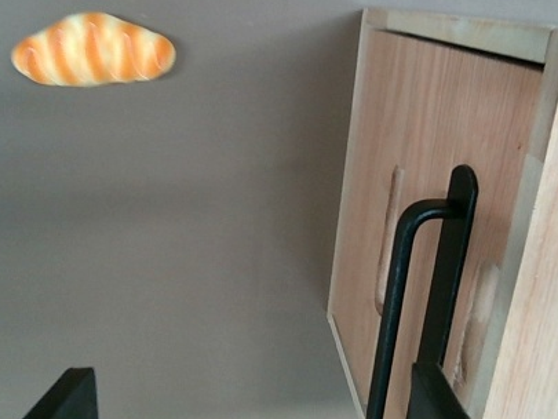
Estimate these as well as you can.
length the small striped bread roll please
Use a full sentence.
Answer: The physical length of the small striped bread roll comes to roughly 13.6 centimeters.
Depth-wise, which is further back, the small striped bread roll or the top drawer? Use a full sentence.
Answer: Of the small striped bread roll and the top drawer, the one with the larger depth is the small striped bread roll.
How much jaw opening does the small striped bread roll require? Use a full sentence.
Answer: Edge to edge, the small striped bread roll spans 6.2 centimeters.
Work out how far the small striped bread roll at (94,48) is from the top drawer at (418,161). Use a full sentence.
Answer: The real-world distance between the small striped bread roll and the top drawer is approximately 28.7 centimeters.
